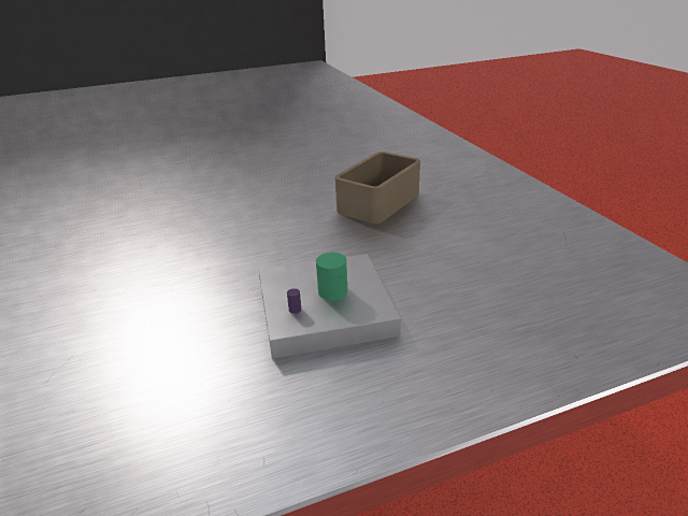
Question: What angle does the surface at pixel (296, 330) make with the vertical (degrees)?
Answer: 88°

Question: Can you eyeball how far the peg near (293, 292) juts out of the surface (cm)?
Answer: 1.6 cm

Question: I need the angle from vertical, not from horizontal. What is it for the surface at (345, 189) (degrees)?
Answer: 0°

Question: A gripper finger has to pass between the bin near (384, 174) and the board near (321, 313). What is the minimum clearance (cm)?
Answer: 8.9 cm

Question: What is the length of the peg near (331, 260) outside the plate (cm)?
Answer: 3.0 cm

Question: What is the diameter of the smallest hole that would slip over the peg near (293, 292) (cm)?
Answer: 1.0 cm

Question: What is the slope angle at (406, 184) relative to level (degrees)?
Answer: 90°

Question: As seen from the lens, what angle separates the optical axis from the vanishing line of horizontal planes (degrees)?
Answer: 32°

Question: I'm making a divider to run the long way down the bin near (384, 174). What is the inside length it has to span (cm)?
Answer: 8.7 cm

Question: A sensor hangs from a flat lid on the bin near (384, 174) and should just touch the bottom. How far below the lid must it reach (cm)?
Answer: 3.6 cm

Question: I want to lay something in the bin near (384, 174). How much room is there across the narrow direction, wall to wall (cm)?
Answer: 4.9 cm

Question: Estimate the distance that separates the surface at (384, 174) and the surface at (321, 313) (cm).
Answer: 28.1 cm

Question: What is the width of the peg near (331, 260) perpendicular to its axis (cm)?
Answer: 2.4 cm

